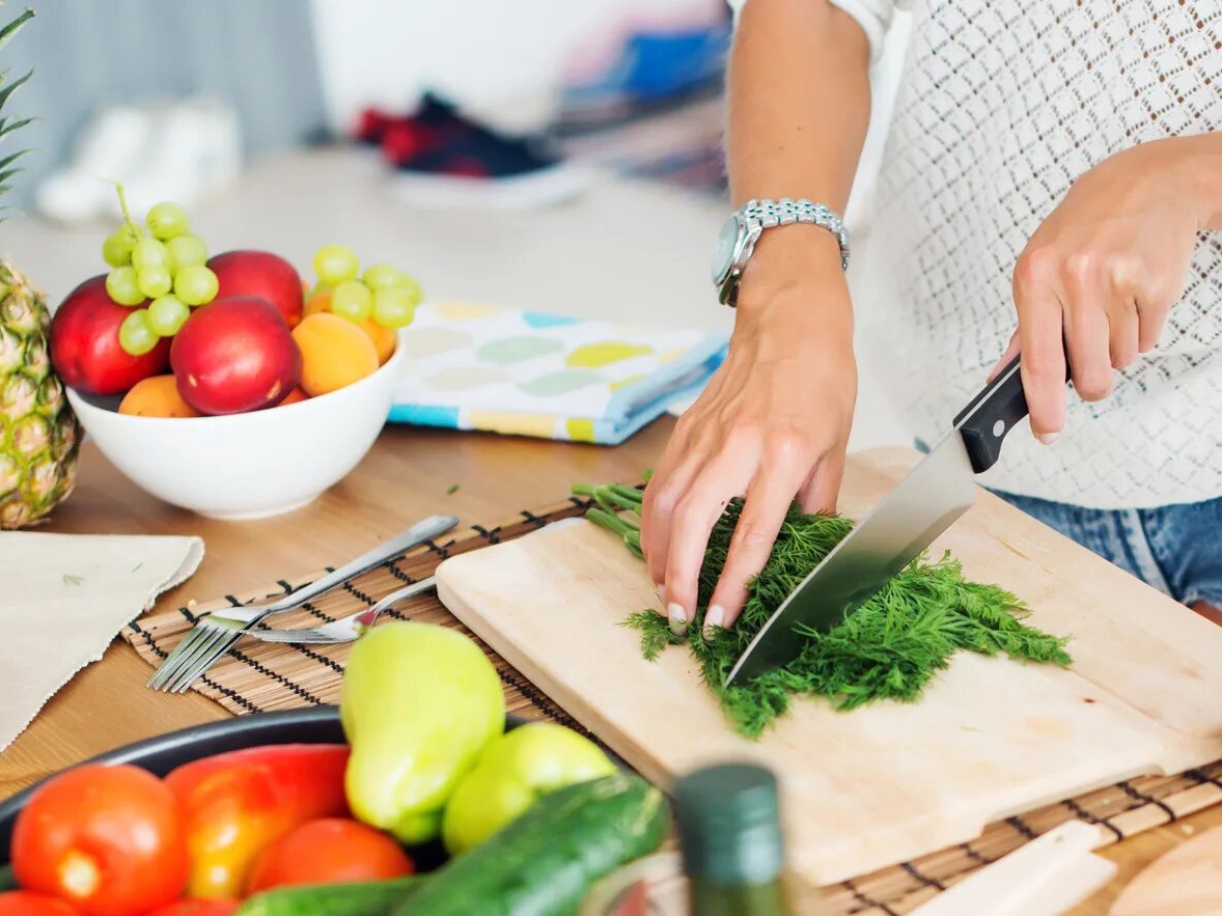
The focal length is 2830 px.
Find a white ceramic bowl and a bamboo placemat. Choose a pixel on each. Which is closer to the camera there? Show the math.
White ceramic bowl: at (246, 448), depth ≈ 143.9 cm
Bamboo placemat: at (520, 697), depth ≈ 129.5 cm
Compare the depths: 129.5 < 143.9
Answer: bamboo placemat
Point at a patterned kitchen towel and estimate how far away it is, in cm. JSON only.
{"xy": [547, 371], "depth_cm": 163.1}
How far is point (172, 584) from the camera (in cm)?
141.1
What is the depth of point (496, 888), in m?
0.984
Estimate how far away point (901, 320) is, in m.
1.585
